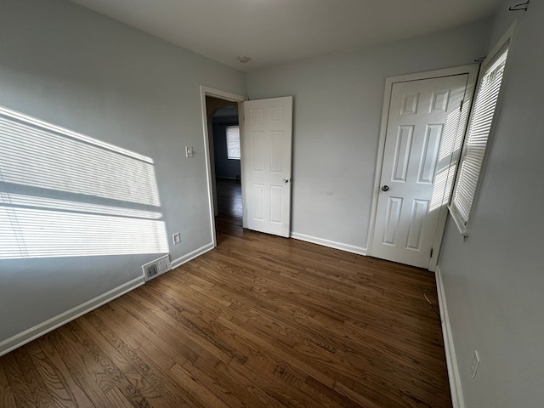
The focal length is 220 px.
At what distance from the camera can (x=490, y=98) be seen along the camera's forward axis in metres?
1.52

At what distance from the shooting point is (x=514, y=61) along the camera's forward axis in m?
1.18

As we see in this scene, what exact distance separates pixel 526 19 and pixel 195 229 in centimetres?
308

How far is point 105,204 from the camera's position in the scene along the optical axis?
1.87 metres

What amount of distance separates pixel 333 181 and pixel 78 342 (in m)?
2.85

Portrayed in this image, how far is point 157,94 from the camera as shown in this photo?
6.97 ft

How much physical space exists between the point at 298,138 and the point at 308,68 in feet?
2.75

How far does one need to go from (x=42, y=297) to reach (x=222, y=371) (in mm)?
1451

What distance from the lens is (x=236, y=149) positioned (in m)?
7.71

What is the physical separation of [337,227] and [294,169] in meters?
0.99

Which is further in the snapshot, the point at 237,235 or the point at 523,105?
the point at 237,235

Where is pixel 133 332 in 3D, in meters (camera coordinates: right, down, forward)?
(-1.07, 0.99, 1.66)

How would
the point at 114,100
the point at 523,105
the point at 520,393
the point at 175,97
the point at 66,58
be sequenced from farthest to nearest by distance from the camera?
the point at 175,97 → the point at 114,100 → the point at 66,58 → the point at 523,105 → the point at 520,393

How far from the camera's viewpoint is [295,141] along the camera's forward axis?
298cm

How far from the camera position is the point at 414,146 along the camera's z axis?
2.28 meters

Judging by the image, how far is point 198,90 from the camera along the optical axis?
249cm

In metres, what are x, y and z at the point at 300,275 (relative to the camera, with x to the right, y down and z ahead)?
(0.31, 0.79, 2.39)

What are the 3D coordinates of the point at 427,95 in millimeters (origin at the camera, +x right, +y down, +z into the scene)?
(1525, -1060, 2121)

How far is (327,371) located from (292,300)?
675mm

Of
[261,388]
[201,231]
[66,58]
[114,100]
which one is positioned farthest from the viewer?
[201,231]

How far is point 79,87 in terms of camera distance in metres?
1.64

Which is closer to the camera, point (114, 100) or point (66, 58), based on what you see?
point (66, 58)

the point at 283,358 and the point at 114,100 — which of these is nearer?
the point at 283,358
